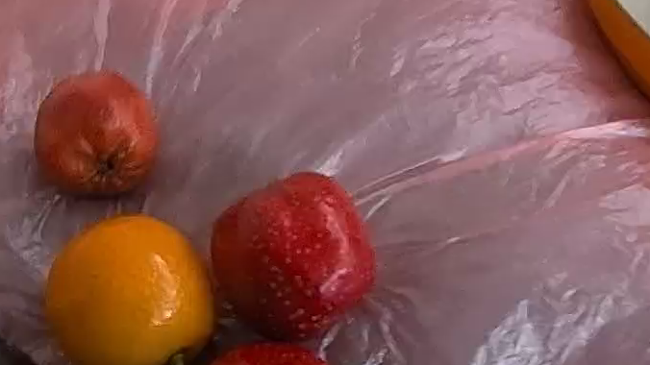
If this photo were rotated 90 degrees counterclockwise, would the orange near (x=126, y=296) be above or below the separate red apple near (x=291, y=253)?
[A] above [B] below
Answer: [B] below
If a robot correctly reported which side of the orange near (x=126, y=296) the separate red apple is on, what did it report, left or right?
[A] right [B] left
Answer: [A] right
